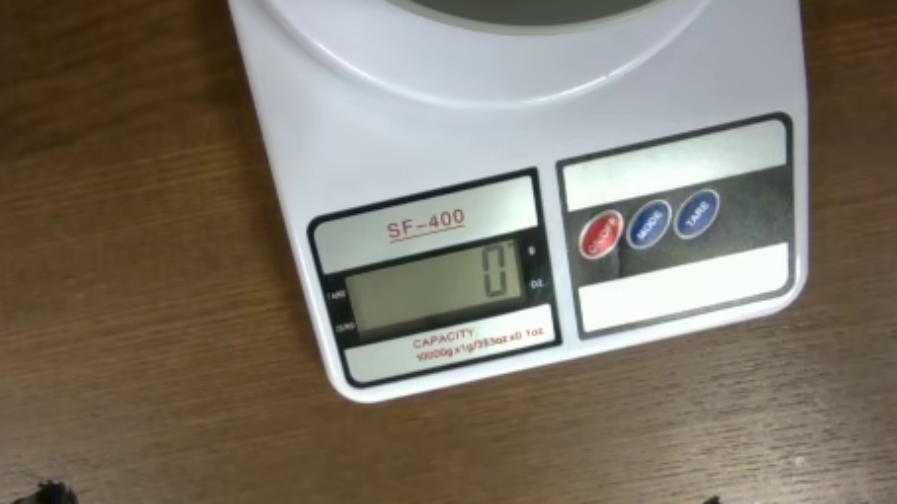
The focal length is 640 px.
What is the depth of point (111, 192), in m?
0.206
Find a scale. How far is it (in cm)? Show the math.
Location: (532, 103)
Edge pixels: (273, 174), (805, 174)
Size in pixels = 805 - 273 = 532 px
True size ≈ 15.4 cm
Depth = focal length * true size / size in pixels = 640 * 15.4 / 532 = 18.5 cm
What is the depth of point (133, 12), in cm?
19.6
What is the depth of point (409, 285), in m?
0.193
